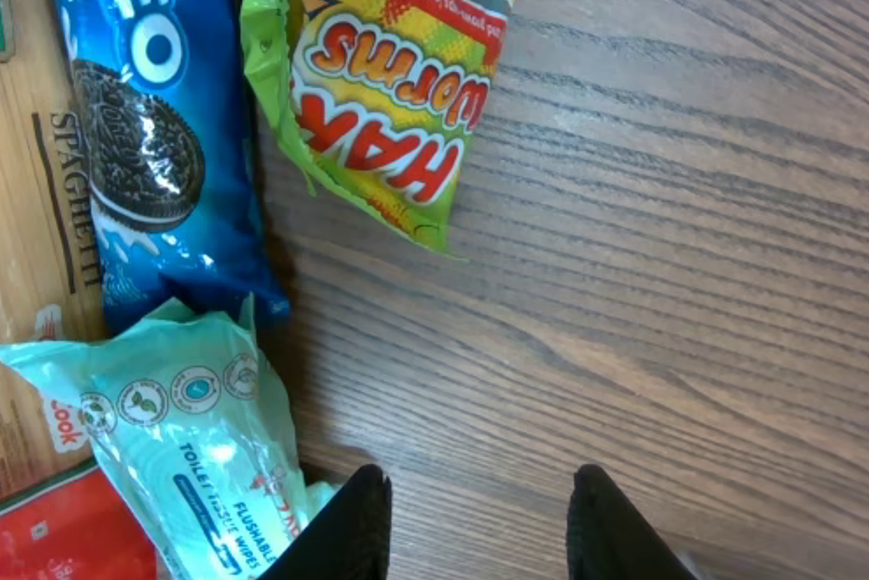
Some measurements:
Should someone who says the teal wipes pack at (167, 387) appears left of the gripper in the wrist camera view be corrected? No.
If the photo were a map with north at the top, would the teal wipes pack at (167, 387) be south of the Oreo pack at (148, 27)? Yes.
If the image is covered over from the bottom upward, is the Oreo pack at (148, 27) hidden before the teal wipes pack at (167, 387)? No.
